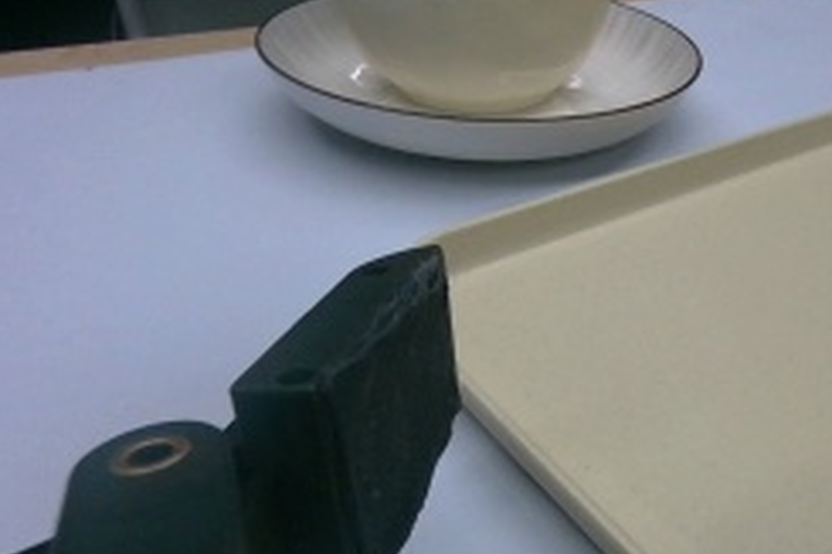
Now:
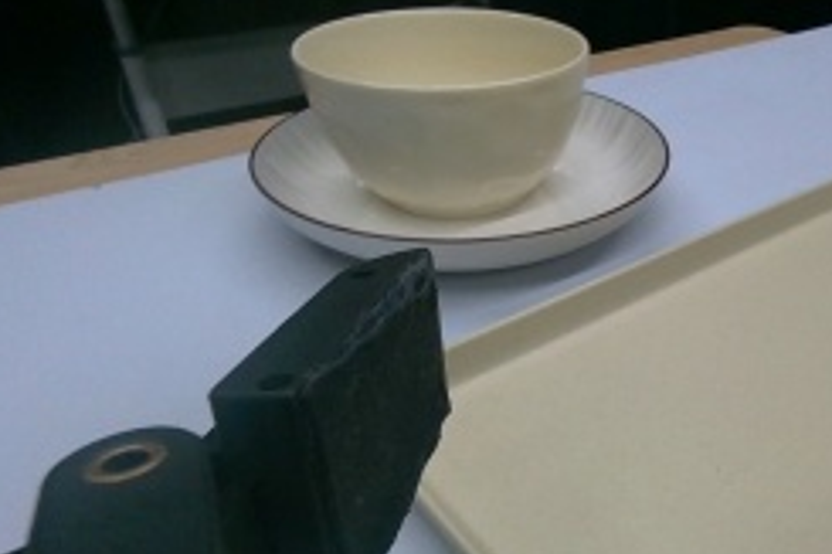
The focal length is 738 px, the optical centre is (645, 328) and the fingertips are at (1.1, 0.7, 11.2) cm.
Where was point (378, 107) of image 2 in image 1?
out of view
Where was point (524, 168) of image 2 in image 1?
[548, 62]
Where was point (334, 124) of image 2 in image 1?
[348, 2]
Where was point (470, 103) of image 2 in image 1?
out of view
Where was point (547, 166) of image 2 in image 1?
[571, 66]
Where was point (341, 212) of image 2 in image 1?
[352, 93]
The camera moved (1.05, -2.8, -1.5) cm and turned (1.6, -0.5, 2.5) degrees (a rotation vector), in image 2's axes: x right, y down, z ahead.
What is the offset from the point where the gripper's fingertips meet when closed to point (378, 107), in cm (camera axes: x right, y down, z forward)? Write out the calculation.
In image 1: out of view, so can't triangulate
Depth by eye: about 26.5 cm
Right of the camera = (x - centre x) * depth / focal length = (378 - 645) * 26.5 / 738 = -9.6 cm
Down from the camera = (y - centre y) * depth / focal length = (107 - 328) * 26.5 / 738 = -7.9 cm
Offset = (right, down, depth) - fingertips = (-9.6, -7.9, 26.5) - (1.1, 0.7, 11.2) = (-10.7, -8.6, 15.3) cm
Between the fingers? no
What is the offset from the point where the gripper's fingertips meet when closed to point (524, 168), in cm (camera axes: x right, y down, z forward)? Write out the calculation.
In image 1: (548, 62)
Lens distortion: small
Without the rotation = (548, 62) rotated by (-1.6, 0.5, -2.5) degrees = (544, 90)
Parallax in y = 90 - 168 = -78 px
Pixels from centre = 90 - 328 = -238 px
Depth = (focal length * move down - pixels from centre * move ahead) / parallax = (738 * (-2.8) - (-238) * (-1.5)) / (-78) = (-2066.4 - 357) / (-78) = -2423.4 / (-78) = 31.1 cm
Right of the camera = (x - centre x) * depth / focal length = (524 - 645) * 31.1 / 738 = -5.1 cm
Down from the camera = (y - centre y) * depth / focal length = (168 - 328) * 31.1 / 738 = -6.7 cm
Offset = (right, down, depth) - fingertips = (-5.1, -6.7, 31.1) - (1.1, 0.7, 11.2) = (-6.2, -7.4, 19.9) cm
Between the fingers? no
